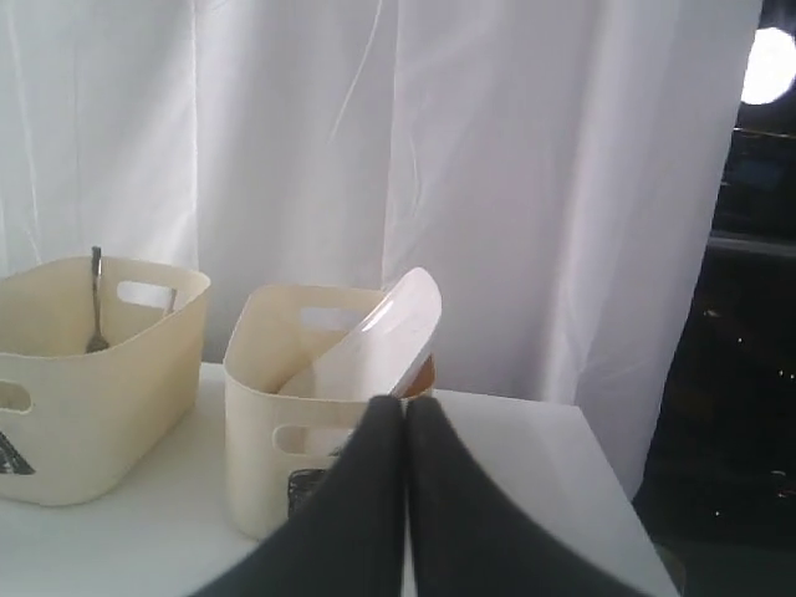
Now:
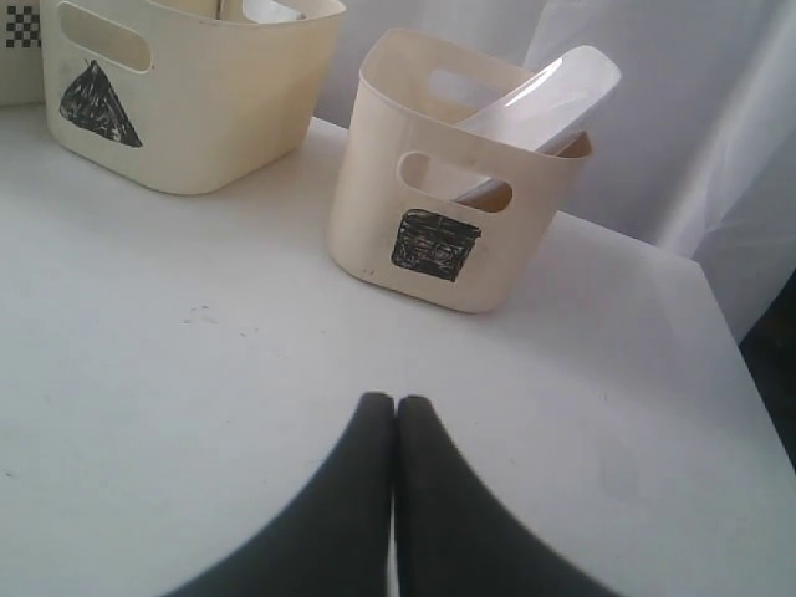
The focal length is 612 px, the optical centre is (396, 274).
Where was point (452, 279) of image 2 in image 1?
hidden
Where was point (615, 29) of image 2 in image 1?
[448, 231]
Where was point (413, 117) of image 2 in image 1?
[275, 400]
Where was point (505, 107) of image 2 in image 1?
[368, 329]
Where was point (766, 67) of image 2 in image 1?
[577, 234]
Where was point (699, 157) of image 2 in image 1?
[551, 312]
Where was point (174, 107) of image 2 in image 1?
[60, 434]
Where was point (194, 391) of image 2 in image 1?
out of view
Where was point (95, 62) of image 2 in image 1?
out of view
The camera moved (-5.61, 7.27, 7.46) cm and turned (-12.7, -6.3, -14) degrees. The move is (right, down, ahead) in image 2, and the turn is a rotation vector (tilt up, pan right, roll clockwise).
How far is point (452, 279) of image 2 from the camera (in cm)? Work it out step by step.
Match in image 1: hidden, so can't triangulate
Depth ≈ 46.6 cm
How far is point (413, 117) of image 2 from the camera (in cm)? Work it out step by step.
Match in image 1: (275, 400)
Lens distortion: small
Without the rotation = (275, 400) rotated by (12.7, 6.3, 14) degrees = (335, 239)
Disparity in y = 239 − 117 = 122 px
Pixels from centre = 239 − 274 = -35 px
Depth = (focal length × move down − pixels from centre × move ahead) ÷ disparity = (612 × 7.27 − (-35) × 7.46) ÷ 122 = (4449.24 − (-261.1)) ÷ 122 = 4710.34 ÷ 122 = 38.6 cm
